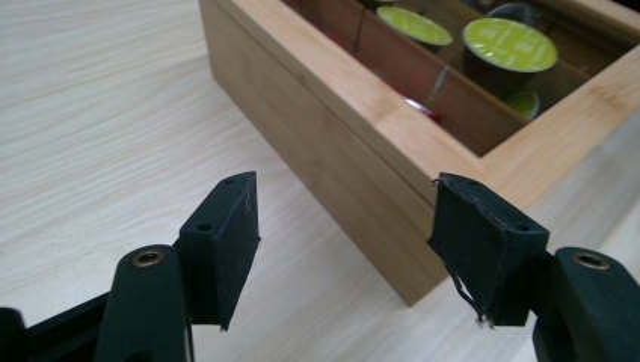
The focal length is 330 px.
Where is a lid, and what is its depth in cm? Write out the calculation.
Location: (504, 41)
Edge pixels: (463, 30), (555, 60)
Size in pixels = √((555 − 463)² + (60 − 30)²) = 97 px
Actual size ≈ 5.4 cm
Depth = focal length × actual size / size in pixels = 330 × 5.4 / 97 = 18.4 cm
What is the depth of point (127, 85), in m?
0.258
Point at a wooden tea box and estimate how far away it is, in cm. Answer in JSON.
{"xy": [314, 65], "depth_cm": 15.2}
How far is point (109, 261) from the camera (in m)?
0.176
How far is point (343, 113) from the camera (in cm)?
14.5
